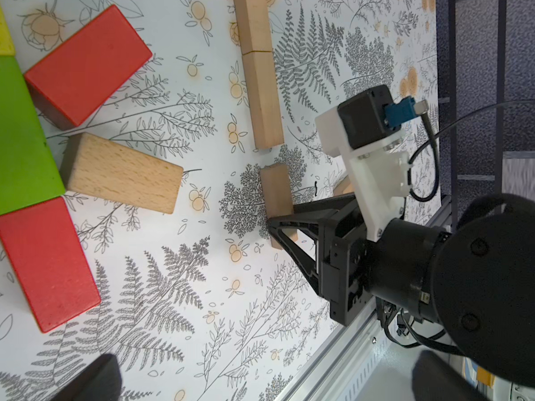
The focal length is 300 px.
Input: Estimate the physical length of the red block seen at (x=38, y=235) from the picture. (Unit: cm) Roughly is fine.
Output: 6
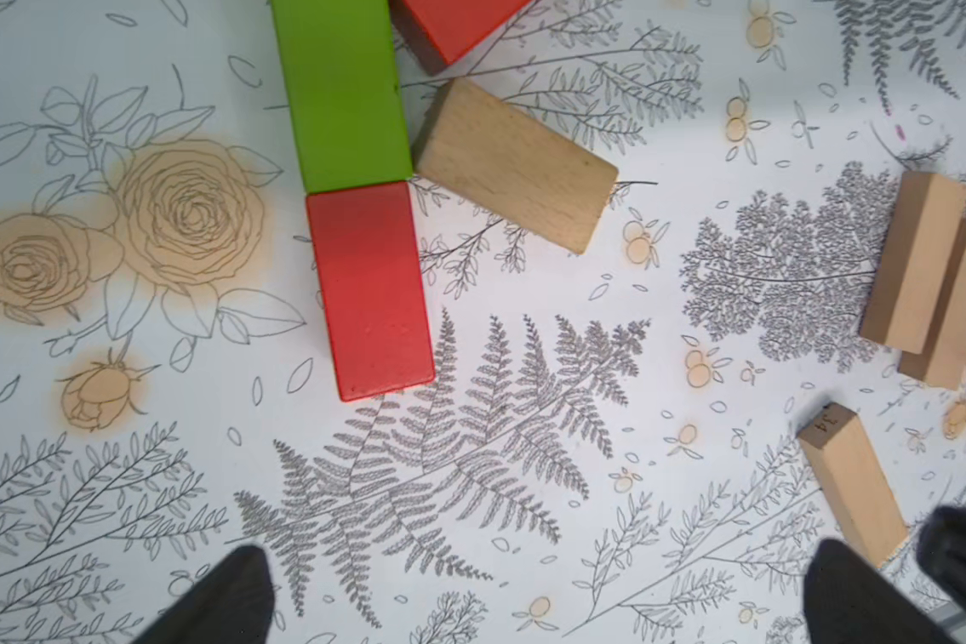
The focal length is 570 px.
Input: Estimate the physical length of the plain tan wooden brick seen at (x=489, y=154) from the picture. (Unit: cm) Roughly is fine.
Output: 6
